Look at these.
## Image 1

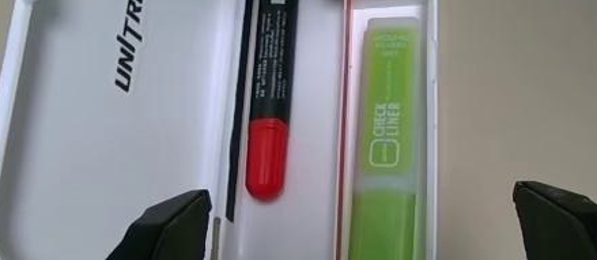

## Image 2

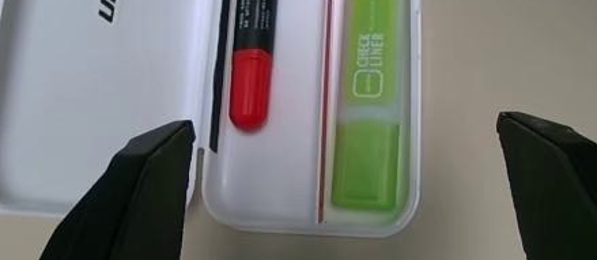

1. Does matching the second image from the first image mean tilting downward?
Yes.
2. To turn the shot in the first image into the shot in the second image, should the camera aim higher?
No.
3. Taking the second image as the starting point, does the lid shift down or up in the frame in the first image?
Down.
